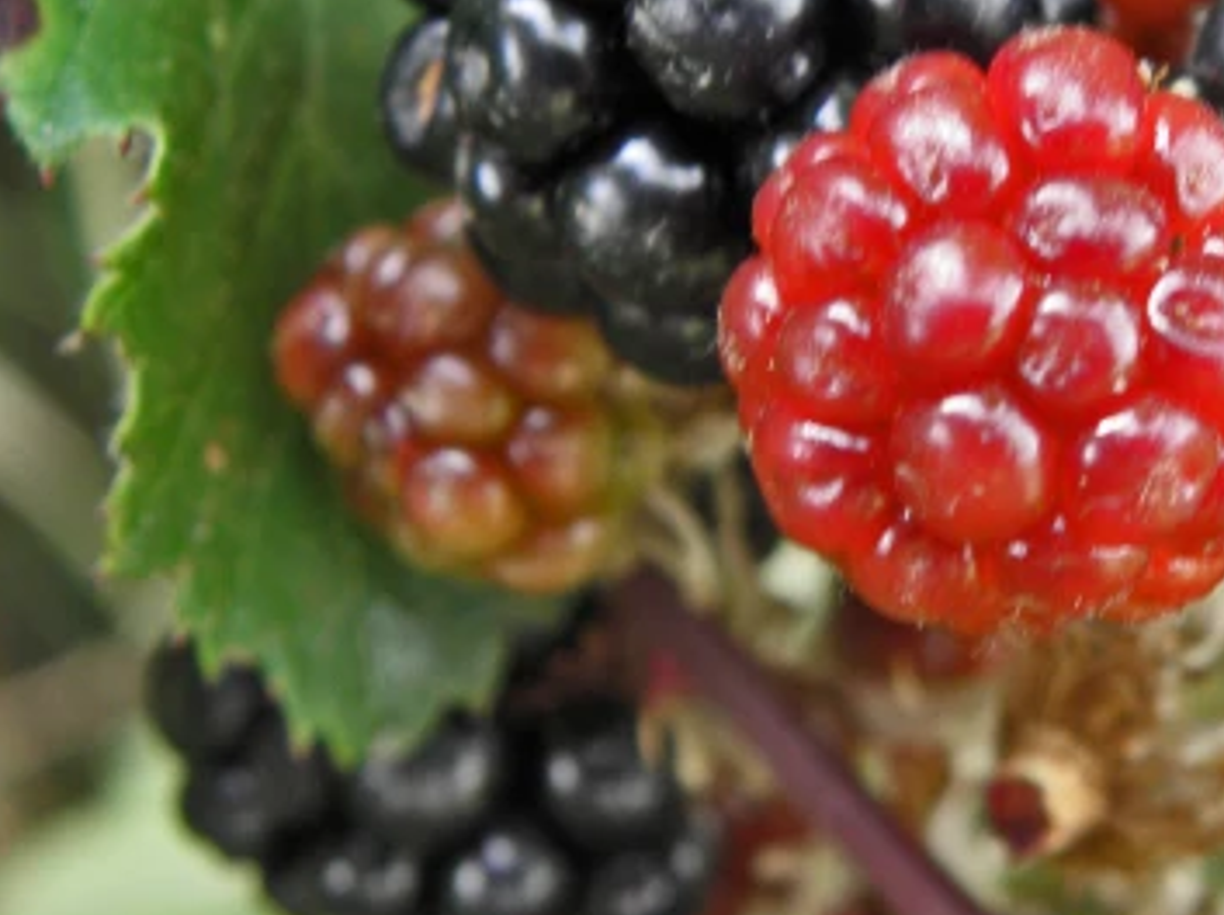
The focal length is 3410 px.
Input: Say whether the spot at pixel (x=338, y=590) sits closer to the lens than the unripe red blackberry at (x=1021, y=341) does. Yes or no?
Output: No
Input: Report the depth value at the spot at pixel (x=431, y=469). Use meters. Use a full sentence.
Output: From the lens, the spot at pixel (x=431, y=469) is about 0.101 m away.
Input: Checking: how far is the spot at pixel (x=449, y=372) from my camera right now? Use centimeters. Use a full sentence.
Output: The range from the camera to the spot at pixel (x=449, y=372) is 10.0 cm.
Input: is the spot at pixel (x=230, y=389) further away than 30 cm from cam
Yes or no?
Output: No
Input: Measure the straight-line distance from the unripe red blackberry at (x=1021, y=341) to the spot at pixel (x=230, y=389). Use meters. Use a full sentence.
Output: Between the unripe red blackberry at (x=1021, y=341) and the spot at pixel (x=230, y=389), the distance is 0.035 m.
